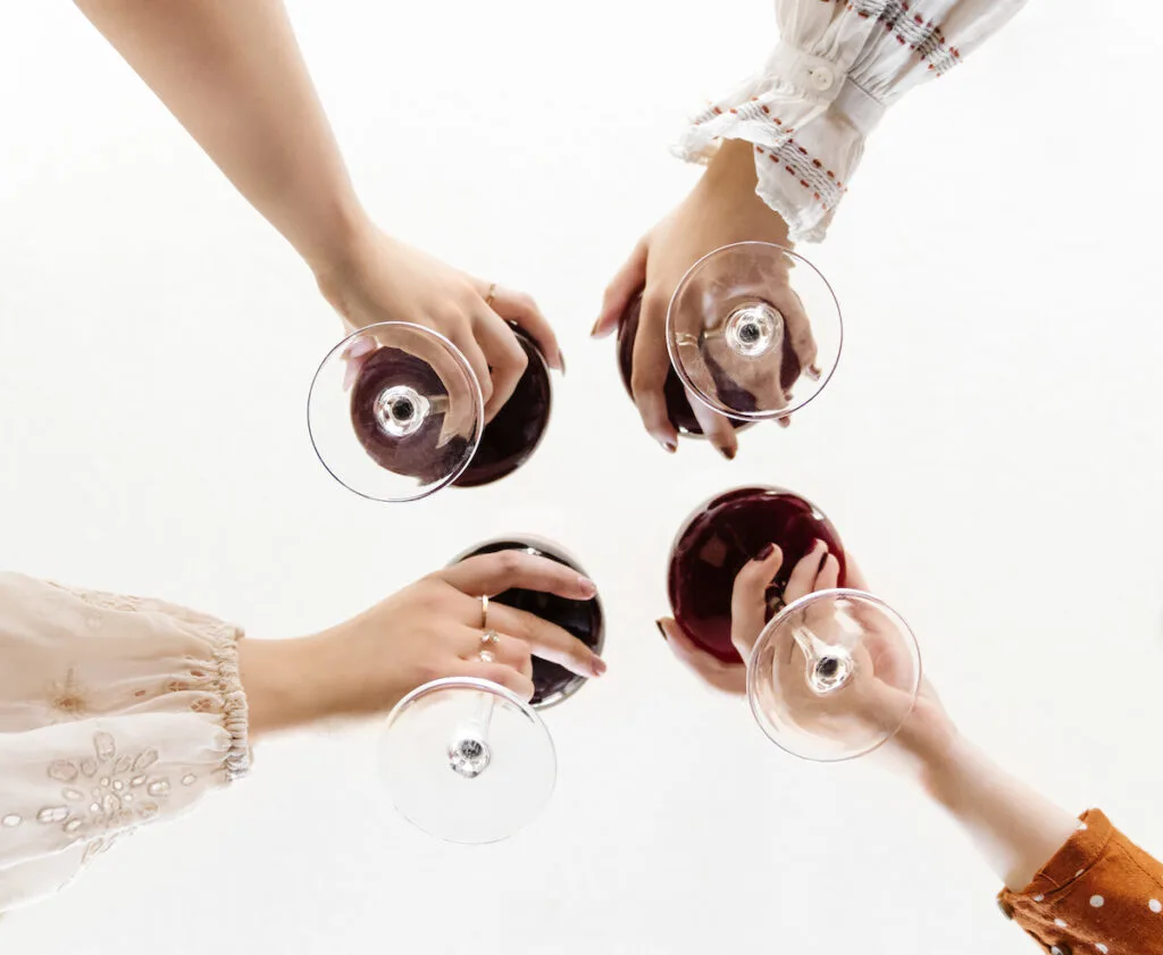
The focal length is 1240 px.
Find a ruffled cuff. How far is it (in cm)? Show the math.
Location: (793, 135)
Edges: (744, 84), (844, 191)
Apparent size = sqrt((844 - 744)**2 + (191 - 84)**2) = 146 px
Actual size ~ 6.9 cm
Depth = focal length * actual size / apparent size = 1240 * 6.9 / 146 = 58.6 cm
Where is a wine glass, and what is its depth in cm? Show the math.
Location: (484, 729)
Edges: (431, 834), (572, 560)
Apparent size = sqrt((572 - 431)**2 + (834 - 560)**2) = 308 px
Actual size ~ 15.1 cm
Depth = focal length * actual size / apparent size = 1240 * 15.1 / 308 = 60.8 cm
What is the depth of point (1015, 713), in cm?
77.7
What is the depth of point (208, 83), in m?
0.540
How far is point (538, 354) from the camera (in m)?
0.690
